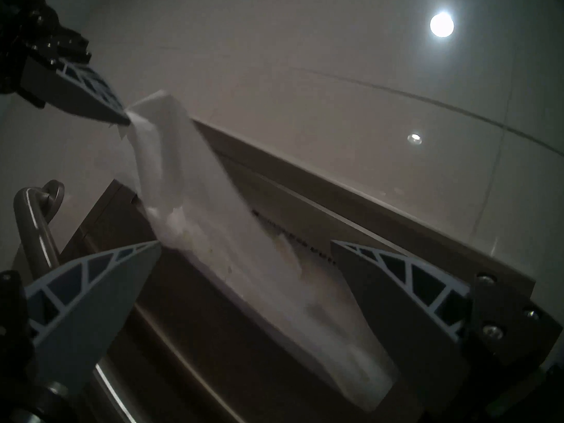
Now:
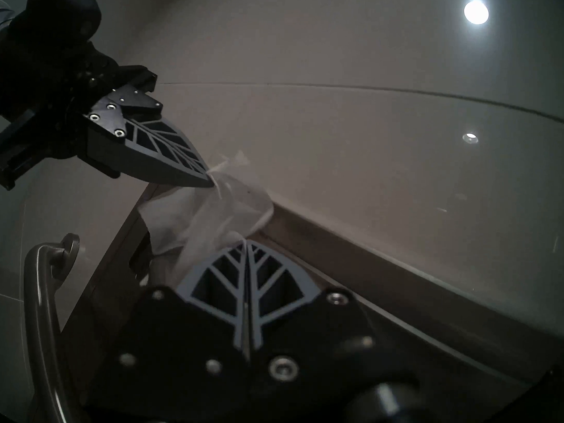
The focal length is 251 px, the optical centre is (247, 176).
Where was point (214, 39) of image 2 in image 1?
[209, 13]
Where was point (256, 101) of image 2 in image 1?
[253, 76]
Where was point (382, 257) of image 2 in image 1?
[346, 189]
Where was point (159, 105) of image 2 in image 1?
moved
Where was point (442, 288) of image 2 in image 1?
[384, 207]
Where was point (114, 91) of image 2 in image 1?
moved
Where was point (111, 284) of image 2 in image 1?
[112, 221]
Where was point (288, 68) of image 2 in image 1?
[282, 53]
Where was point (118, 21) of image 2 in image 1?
out of view
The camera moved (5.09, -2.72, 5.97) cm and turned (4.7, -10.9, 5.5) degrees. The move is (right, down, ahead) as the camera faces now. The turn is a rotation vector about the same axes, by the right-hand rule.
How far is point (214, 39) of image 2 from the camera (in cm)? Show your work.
Match in image 1: (209, 13)
Lens distortion: too large to triangulate
Depth by eye ≈ 46.0 cm
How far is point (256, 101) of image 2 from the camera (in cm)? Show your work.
Match in image 1: (253, 76)
Lens distortion: small
Corrected for the turn = (253, 76) rotated by (-4.7, 10.9, -5.5) degrees = (292, 95)
Parallax in x = 292 - 256 = 36 px
Pixels from centre = 292 - 247 = 45 px
Depth = (focal length · move right - pixels from centre · move ahead) / parallax = (251 · 5.09 - 45 · 5.97) / 36 = (1277.59 - 268.65) / 36 = 1008.94 / 36 = 28.0 cm
